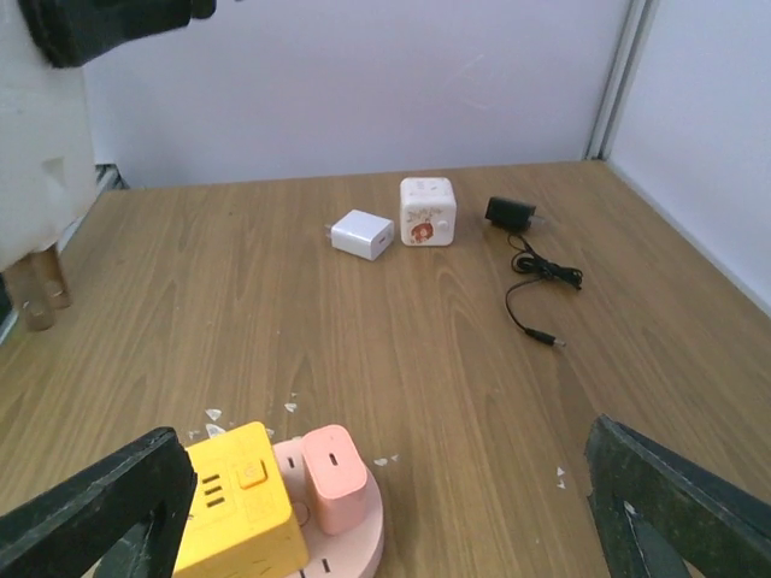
If someone pokes the left side of the yellow cube adapter at pixel (242, 530) from the camera's perspective, does it slide farther or closer with respect to the white adapter at pixel (363, 234)?
closer
Would it be wrong to deny that the white adapter at pixel (363, 234) is to the left of the yellow cube adapter at pixel (242, 530), from the camera's perspective?
no
Suppose the pink plug block at pixel (335, 470) and the white adapter at pixel (363, 234) traded spots. Would the pink plug block at pixel (335, 470) then be nearer the camera than the white adapter at pixel (363, 234)?
no
If this were one lens of a stereo pair, which would show the larger disparity between left and right images: the yellow cube adapter at pixel (242, 530) or the white adapter at pixel (363, 234)?
the yellow cube adapter
Would a line sliding down from the top of the photo reach the yellow cube adapter at pixel (242, 530) before the white adapter at pixel (363, 234)?
no
